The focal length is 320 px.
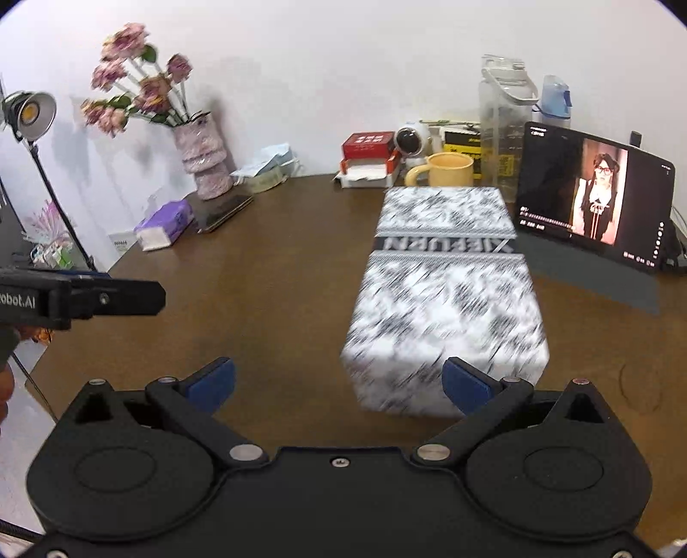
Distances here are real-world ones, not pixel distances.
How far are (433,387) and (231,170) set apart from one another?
0.859 meters

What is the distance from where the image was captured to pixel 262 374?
1.185 feet

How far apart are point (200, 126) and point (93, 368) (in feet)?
2.044

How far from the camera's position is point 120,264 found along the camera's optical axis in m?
0.670

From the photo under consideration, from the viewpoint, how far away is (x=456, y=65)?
1.773ft

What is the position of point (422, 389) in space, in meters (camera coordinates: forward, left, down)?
(0.252, -0.071, 0.091)

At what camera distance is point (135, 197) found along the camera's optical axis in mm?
1075

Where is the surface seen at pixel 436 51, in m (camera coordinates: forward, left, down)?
(0.533, -0.212, -0.497)

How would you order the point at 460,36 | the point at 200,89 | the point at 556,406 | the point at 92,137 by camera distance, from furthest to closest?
the point at 92,137
the point at 200,89
the point at 460,36
the point at 556,406

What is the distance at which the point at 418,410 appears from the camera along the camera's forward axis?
28.1 cm

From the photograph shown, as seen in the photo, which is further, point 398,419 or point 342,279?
point 342,279

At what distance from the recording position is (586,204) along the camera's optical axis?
38.5 centimetres

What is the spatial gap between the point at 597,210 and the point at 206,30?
3.165 ft

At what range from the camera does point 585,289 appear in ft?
1.156

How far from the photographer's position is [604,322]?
305 mm

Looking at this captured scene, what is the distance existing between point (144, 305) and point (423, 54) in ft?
2.326

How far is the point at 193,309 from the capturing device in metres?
0.479

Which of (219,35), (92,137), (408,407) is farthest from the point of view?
(92,137)

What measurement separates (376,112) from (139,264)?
660mm

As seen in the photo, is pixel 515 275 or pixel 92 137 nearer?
pixel 515 275

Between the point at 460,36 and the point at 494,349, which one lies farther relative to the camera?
the point at 460,36

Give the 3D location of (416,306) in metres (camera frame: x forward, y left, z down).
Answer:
(0.259, -0.064, 0.020)

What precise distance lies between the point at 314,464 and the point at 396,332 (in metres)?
0.196
